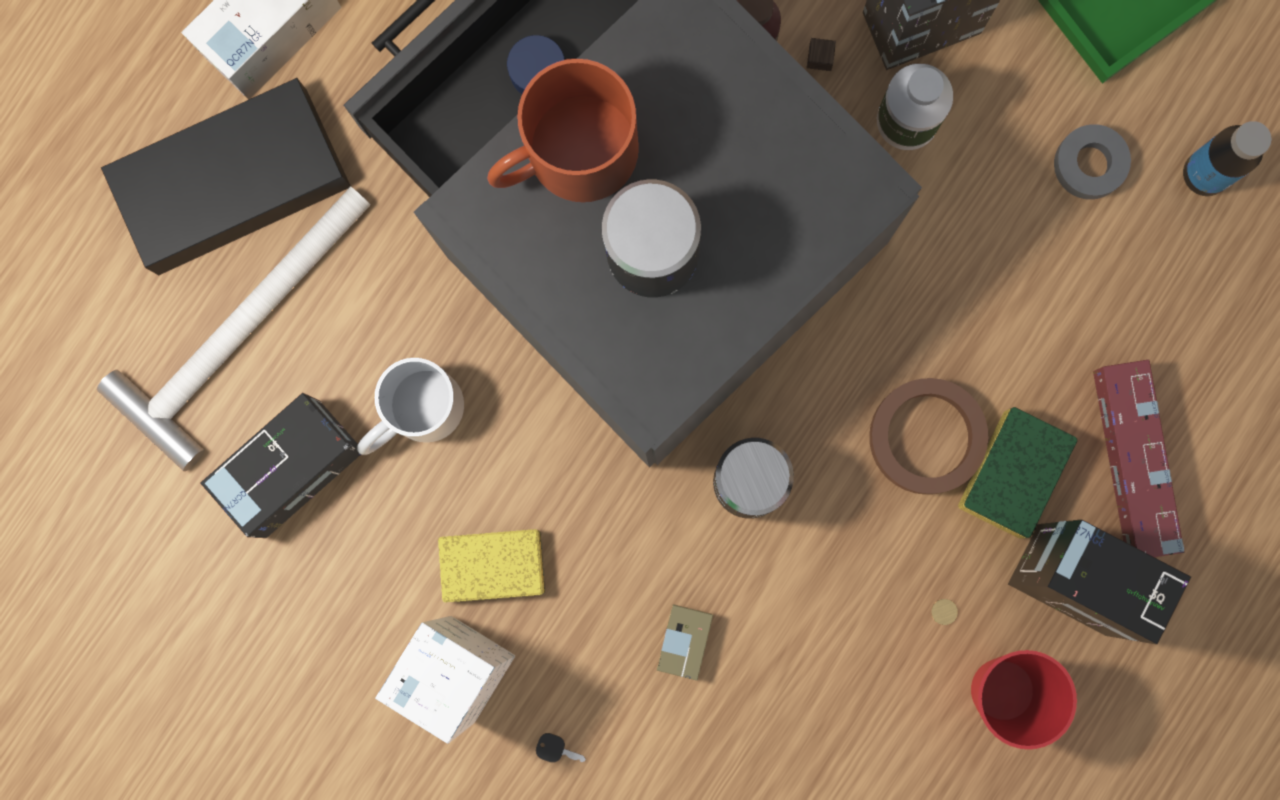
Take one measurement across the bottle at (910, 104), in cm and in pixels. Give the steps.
Real size ≈ 5.6 cm
Opposite edges: (886, 91), (942, 122)
Size in pixels = sqrt((942 - 886)^2 + (122 - 91)^2) = 64 px
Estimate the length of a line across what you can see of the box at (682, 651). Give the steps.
Real size ≈ 6.0 cm
Opposite edges: (676, 675), (693, 609)
Size in pixels = sqrt((693 - 676)^2 + (675 - 609)^2) = 68 px
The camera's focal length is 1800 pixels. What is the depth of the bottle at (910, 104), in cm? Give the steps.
Depth = focal length * real size / size in pixels = 1800 * 5.6 / 64 = 157.5 cm
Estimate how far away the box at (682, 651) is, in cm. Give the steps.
Depth = focal length * real size / size in pixels = 1800 * 6.0 / 68 = 158.8 cm
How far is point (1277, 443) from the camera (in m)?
1.637
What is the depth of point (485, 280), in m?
1.446
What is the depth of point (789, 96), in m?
1.455
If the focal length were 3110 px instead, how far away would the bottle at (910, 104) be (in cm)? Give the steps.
Depth = focal length * real size / size in pixels = 3110 * 5.6 / 64 = 272.1 cm
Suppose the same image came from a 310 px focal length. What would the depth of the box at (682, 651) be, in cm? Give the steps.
Depth = focal length * real size / size in pixels = 310 * 6.0 / 68 = 27.4 cm
